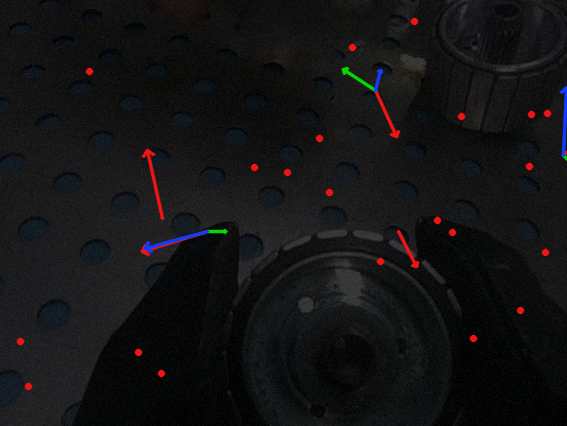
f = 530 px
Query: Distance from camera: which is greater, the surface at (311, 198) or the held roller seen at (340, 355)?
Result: surface at (311, 198)
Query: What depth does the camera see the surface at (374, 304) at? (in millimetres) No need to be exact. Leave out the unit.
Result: 84
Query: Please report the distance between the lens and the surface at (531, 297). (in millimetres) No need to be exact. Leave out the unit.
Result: 76
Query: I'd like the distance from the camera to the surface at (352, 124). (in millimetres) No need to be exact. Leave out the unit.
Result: 148
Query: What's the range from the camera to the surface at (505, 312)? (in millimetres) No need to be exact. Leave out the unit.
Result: 73
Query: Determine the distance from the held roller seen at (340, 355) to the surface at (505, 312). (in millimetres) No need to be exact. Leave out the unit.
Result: 24
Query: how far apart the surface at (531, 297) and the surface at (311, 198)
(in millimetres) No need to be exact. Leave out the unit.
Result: 64
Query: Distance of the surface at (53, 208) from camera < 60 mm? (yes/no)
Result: no
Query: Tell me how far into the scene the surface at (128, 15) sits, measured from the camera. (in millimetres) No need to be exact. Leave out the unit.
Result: 167
